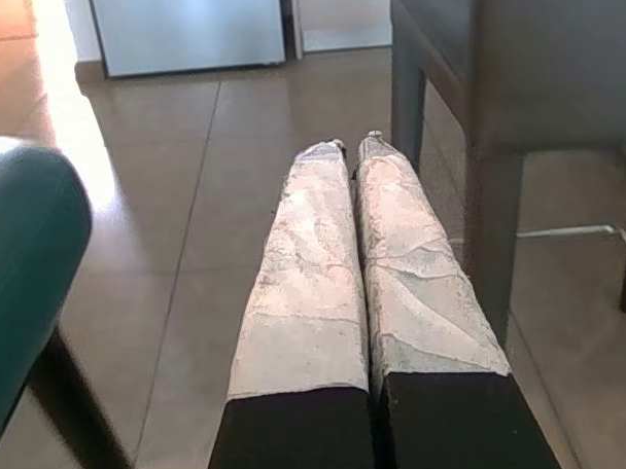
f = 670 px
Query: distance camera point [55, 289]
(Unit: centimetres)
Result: 36.9 cm, roughly.
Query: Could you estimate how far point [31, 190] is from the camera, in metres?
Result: Depth: 0.380 m.
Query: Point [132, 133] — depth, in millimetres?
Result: 1958 mm, roughly.
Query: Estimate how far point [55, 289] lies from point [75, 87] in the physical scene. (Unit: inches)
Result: Around 84.3 in, point to point.
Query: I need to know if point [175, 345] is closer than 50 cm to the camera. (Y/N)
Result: N
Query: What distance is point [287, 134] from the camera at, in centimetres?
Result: I'd estimate 187.5 cm.
